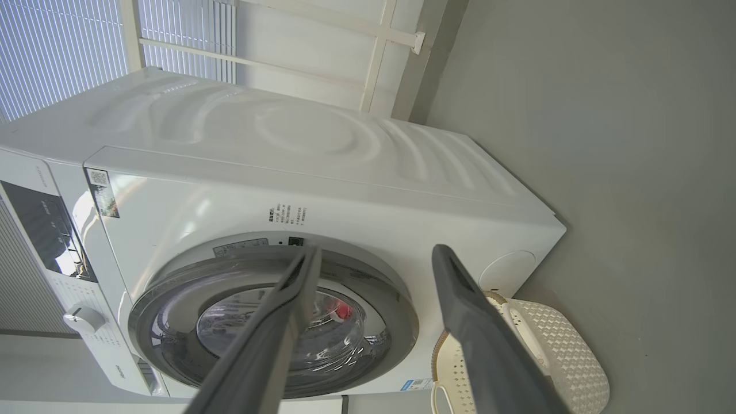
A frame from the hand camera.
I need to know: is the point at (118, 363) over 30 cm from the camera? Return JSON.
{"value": true}

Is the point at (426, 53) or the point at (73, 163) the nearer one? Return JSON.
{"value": "point at (73, 163)"}

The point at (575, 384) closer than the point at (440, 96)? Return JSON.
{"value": true}

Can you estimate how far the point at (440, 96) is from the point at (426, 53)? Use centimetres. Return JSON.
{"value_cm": 16.2}

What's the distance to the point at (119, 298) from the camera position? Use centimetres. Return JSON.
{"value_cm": 43.5}

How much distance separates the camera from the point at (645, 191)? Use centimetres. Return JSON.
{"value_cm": 39.5}

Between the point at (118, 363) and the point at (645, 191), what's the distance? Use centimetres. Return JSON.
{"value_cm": 97.1}

